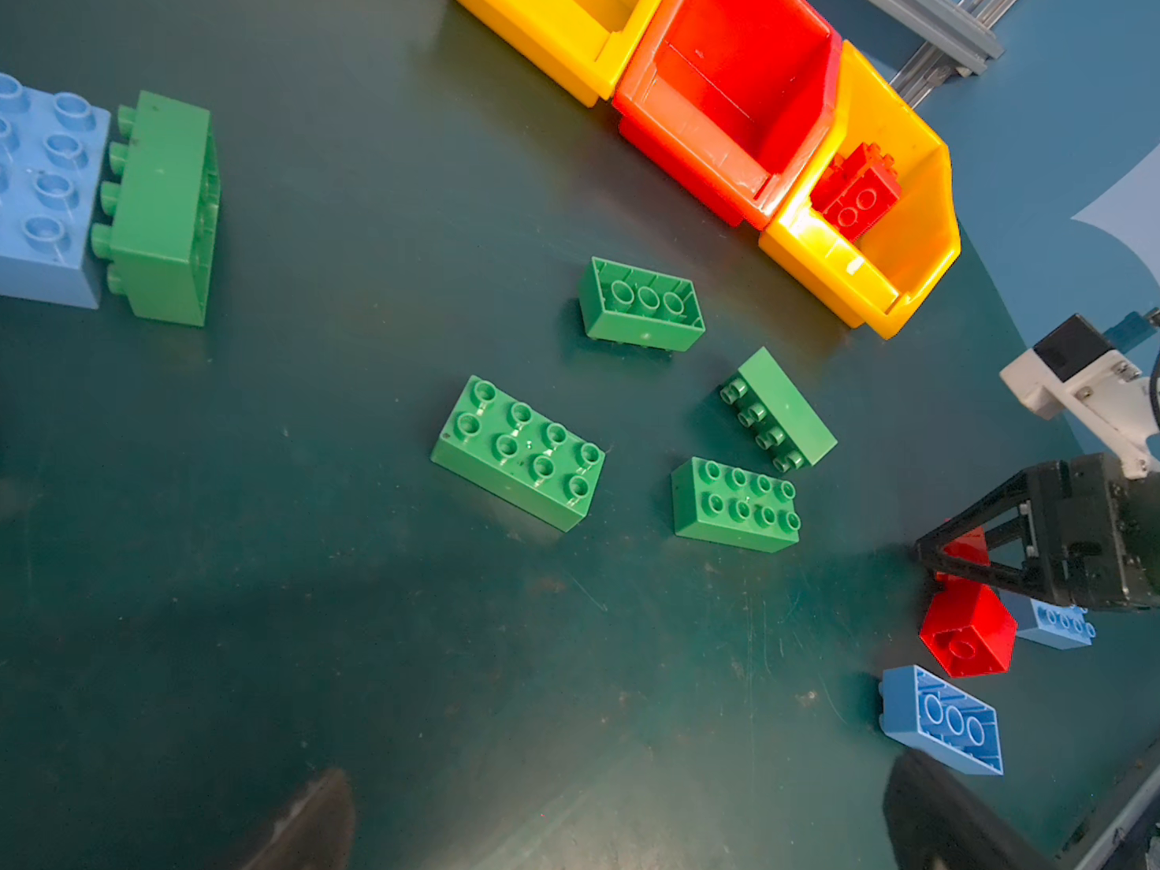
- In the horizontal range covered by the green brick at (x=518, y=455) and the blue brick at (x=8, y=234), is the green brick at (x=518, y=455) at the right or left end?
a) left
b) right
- b) right
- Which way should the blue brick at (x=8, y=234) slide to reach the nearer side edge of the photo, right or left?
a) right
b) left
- b) left
